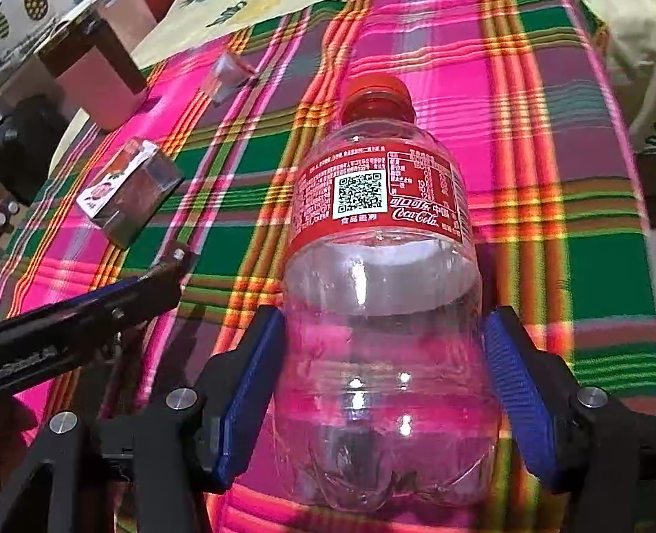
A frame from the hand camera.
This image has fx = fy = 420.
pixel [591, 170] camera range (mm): 159
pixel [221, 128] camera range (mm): 308
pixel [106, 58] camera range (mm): 343
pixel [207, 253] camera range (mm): 238
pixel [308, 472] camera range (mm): 99
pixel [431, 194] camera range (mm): 112
